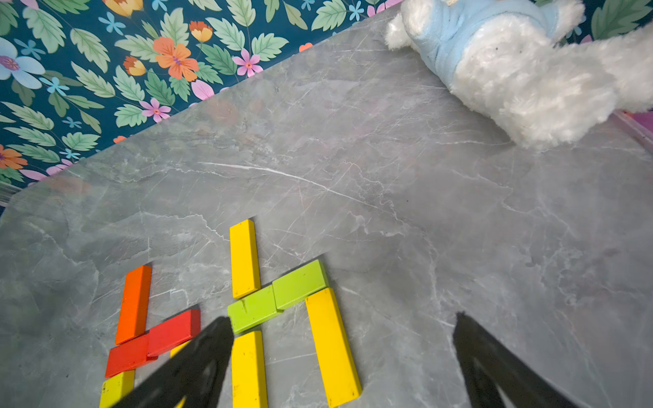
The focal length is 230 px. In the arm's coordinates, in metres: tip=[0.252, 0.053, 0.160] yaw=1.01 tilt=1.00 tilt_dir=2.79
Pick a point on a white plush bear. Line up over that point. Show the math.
White plush bear: pixel (547, 89)
Going straight down, the gripper lands at: (385, 332)
Gap right in the picture ≈ 0.151 m
Gap up in the picture ≈ 0.153 m
Picture right, in the arm's axes = (cos(yaw), sin(yaw)) = (cos(1.01), sin(1.01)) = (0.532, 0.847)
Picture up, in the arm's axes = (-sin(yaw), cos(yaw)) = (-0.847, 0.532)
Move = gap right × picture right + gap up × picture up = 0.151 × (0.532, 0.847) + 0.153 × (-0.847, 0.532) = (-0.049, 0.209) m
New position = tip + move = (0.252, 0.053) + (-0.049, 0.209) = (0.203, 0.262) m
Distance to move = √((-0.049)² + 0.209²) = 0.215 m
Lined up to begin with (within 0.02 m)? 0.215 ≥ 0.02, so no
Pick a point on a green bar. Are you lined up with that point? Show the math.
Green bar: pixel (304, 281)
Going straight down, the gripper lands at: (385, 332)
Gap right in the picture ≈ -0.081 m
Gap up in the picture ≈ 0.046 m
Picture right, in the arm's axes = (cos(yaw), sin(yaw)) = (cos(1.01), sin(1.01)) = (0.532, 0.847)
Picture up, in the arm's axes = (-sin(yaw), cos(yaw)) = (-0.847, 0.532)
Move = gap right × picture right + gap up × picture up = -0.081 × (0.532, 0.847) + 0.046 × (-0.847, 0.532) = (-0.082, -0.044) m
New position = tip + move = (0.252, 0.053) + (-0.082, -0.044) = (0.170, 0.009) m
Distance to move = √((-0.082)² + (-0.044)²) = 0.093 m
Lined up (within 0.02 m)? 0.093 ≥ 0.02, so no
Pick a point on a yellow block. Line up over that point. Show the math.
Yellow block: pixel (341, 381)
Going straight down, the gripper lands at: (385, 332)
Gap right in the picture ≈ -0.042 m
Gap up in the picture ≈ -0.037 m
Picture right, in the arm's axes = (cos(yaw), sin(yaw)) = (cos(1.01), sin(1.01)) = (0.532, 0.847)
Picture up, in the arm's axes = (-sin(yaw), cos(yaw)) = (-0.847, 0.532)
Move = gap right × picture right + gap up × picture up = -0.042 × (0.532, 0.847) + (-0.037) × (-0.847, 0.532) = (0.009, -0.055) m
New position = tip + move = (0.252, 0.053) + (0.009, -0.055) = (0.261, -0.002) m
Distance to move = √(0.009² + (-0.055)²) = 0.056 m
Lined up to begin with (within 0.02 m)? 0.056 ≥ 0.02, so no
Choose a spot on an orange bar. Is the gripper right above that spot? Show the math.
Orange bar: pixel (139, 278)
Going straight down, the gripper lands at: (385, 332)
Gap right in the picture ≈ -0.335 m
Gap up in the picture ≈ 0.061 m
Picture right, in the arm's axes = (cos(yaw), sin(yaw)) = (cos(1.01), sin(1.01)) = (0.532, 0.847)
Picture up, in the arm's axes = (-sin(yaw), cos(yaw)) = (-0.847, 0.532)
Move = gap right × picture right + gap up × picture up = -0.335 × (0.532, 0.847) + 0.061 × (-0.847, 0.532) = (-0.230, -0.251) m
New position = tip + move = (0.252, 0.053) + (-0.230, -0.251) = (0.022, -0.198) m
Distance to move = √((-0.230)² + (-0.251)²) = 0.340 m
Lined up (within 0.02 m)? 0.340 ≥ 0.02, so no
